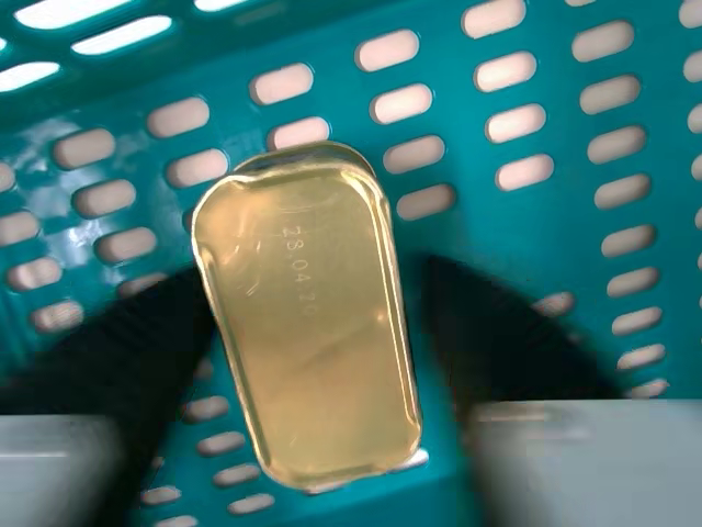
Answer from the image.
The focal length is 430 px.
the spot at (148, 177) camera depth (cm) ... 15.0
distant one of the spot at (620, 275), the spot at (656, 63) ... spot at (620, 275)
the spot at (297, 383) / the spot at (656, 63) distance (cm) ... 15.8
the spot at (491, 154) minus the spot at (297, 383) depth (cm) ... 3.3
